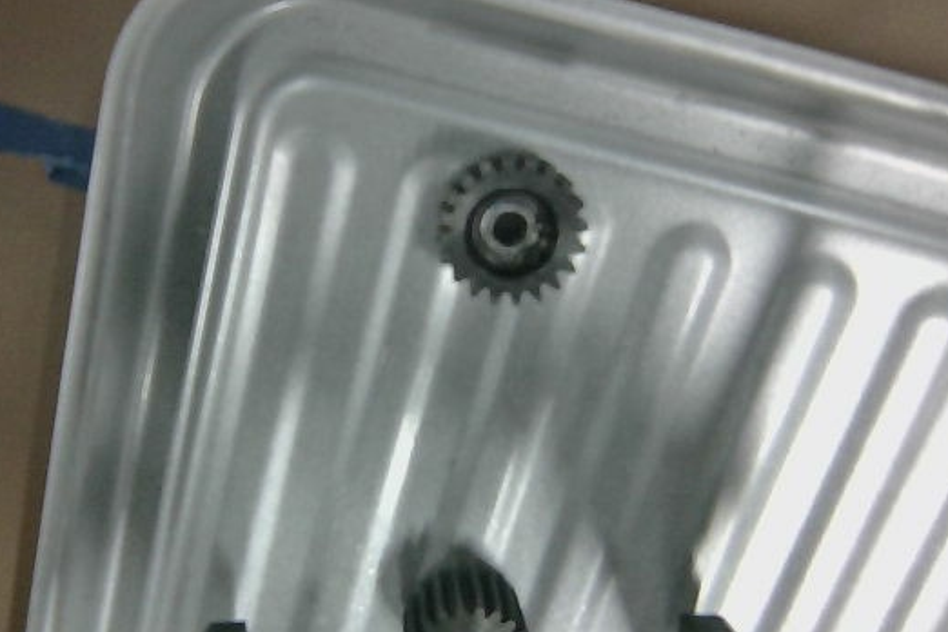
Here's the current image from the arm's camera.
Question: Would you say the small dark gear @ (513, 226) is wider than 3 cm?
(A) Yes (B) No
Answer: B

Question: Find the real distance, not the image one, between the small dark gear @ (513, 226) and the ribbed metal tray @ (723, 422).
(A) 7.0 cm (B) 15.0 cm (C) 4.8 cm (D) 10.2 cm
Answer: C

